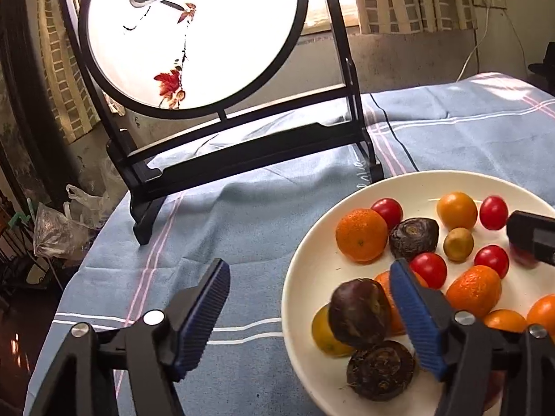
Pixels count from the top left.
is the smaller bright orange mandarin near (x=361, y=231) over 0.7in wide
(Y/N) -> Y
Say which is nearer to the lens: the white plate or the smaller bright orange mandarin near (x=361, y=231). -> the white plate
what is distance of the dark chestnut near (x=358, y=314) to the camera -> 5.3in
